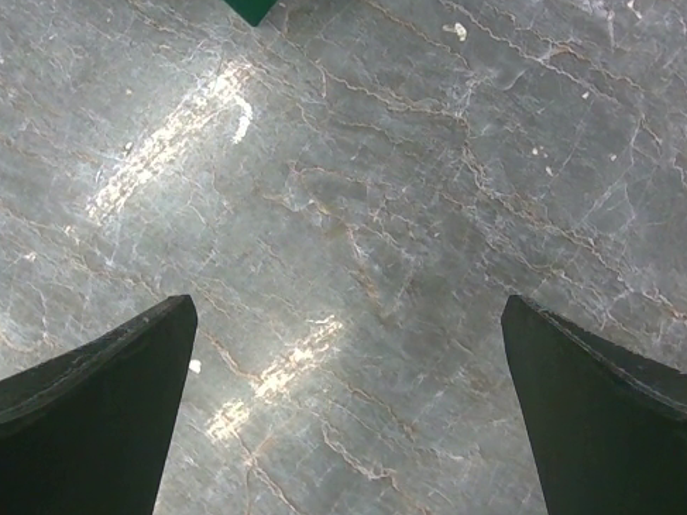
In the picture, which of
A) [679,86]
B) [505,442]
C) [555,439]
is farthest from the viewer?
[505,442]

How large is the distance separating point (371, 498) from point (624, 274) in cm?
16.6

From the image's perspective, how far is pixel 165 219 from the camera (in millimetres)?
268

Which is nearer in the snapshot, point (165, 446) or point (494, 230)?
point (165, 446)

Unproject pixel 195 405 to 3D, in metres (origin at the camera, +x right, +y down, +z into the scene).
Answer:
(-0.075, 0.075, 0.283)

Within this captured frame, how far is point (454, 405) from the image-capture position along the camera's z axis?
10.69 inches

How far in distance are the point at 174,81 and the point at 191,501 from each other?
8.38 inches

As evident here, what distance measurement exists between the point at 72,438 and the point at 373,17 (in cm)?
21.4

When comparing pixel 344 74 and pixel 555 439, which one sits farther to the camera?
pixel 344 74

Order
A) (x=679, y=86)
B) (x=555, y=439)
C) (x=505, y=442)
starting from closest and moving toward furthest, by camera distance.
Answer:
(x=555, y=439) → (x=679, y=86) → (x=505, y=442)

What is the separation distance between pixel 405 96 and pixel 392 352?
4.76 inches

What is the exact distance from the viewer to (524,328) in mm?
134

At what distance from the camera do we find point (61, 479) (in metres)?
0.085

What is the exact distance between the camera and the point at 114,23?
0.831ft

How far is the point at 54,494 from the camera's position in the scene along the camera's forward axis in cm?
8.3

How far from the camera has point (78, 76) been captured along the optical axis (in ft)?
0.850

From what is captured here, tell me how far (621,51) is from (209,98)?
0.187 meters

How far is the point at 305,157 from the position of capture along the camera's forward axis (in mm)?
257

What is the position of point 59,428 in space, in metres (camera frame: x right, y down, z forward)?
(-0.043, 0.026, 0.084)

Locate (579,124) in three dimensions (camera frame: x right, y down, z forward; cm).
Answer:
(10.6, -6.0, 24.4)

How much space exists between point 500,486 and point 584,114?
0.184 metres

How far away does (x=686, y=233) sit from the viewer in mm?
248

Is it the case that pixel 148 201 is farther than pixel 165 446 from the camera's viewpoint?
Yes
